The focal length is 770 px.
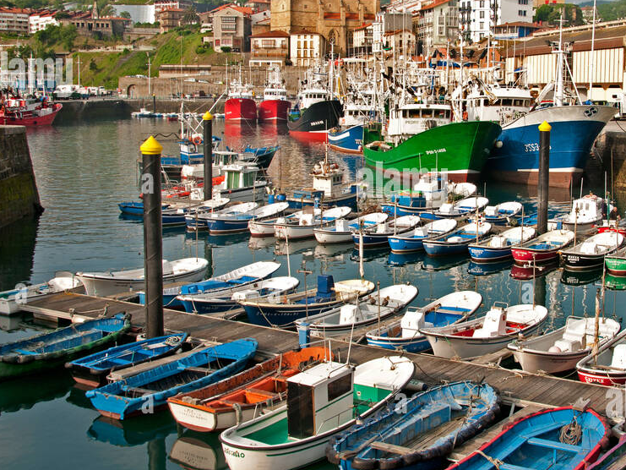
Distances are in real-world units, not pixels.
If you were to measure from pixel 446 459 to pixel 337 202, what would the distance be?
28.9 meters

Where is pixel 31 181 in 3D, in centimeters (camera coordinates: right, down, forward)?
(-1407, -272, 4095)

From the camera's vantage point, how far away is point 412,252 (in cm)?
3099

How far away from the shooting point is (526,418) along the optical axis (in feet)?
42.6

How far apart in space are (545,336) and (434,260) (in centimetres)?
1268

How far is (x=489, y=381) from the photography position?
50.8 ft

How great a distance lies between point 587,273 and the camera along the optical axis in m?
27.0

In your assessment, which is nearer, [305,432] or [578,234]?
[305,432]

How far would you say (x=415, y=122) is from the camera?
170 ft

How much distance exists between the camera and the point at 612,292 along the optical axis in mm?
24906

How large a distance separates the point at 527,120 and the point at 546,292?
74.8 feet

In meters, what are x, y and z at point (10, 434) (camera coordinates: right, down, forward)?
(-5.82, 3.86, 15.89)

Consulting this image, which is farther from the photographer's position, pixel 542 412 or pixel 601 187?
pixel 601 187

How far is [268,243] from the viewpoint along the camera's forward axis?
111ft

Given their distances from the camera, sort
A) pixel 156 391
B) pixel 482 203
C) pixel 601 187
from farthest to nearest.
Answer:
pixel 601 187
pixel 482 203
pixel 156 391

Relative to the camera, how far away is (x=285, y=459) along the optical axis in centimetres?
1313

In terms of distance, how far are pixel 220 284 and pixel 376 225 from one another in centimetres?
1147

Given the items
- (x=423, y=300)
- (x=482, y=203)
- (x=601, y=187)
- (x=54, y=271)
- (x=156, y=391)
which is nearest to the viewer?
(x=156, y=391)

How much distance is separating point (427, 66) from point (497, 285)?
56045mm

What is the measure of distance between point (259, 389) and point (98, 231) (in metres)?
23.4

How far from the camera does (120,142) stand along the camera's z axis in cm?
8043

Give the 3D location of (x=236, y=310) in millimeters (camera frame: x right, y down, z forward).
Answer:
(-2042, 2038, 21329)
